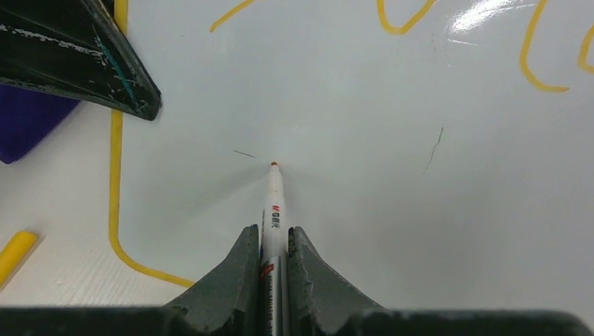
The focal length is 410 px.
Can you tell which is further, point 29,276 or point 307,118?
point 29,276

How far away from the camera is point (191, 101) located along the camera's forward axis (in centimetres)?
19.8

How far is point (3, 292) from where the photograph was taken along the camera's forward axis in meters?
0.248

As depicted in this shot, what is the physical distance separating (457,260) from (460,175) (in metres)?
0.056

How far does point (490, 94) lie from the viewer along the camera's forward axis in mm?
180

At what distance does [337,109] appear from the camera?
0.192 metres

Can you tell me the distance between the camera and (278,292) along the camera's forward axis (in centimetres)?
10.8

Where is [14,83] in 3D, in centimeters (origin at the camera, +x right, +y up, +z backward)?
(-12.1, 3.6, -16.9)

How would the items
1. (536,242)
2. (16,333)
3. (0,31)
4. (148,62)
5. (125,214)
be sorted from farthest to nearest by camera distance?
1. (125,214)
2. (536,242)
3. (148,62)
4. (0,31)
5. (16,333)

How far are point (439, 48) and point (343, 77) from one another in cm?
4.1

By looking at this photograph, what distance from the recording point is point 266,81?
0.189 metres

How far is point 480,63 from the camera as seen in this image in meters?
0.174

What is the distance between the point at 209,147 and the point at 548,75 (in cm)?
15.6

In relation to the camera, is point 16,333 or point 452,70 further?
point 452,70

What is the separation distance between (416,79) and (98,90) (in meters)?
0.145

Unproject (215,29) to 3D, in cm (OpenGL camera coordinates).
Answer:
(-3.6, 6.1, -18.0)

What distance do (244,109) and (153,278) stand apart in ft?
0.479

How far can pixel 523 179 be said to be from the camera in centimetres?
19.8

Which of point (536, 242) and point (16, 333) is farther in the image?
point (536, 242)

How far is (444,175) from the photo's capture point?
0.202m

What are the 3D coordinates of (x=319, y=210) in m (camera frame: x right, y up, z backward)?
(0.012, -0.023, -0.221)

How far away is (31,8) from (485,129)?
0.200 metres

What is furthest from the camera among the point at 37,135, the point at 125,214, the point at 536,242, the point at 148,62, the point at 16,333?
the point at 37,135
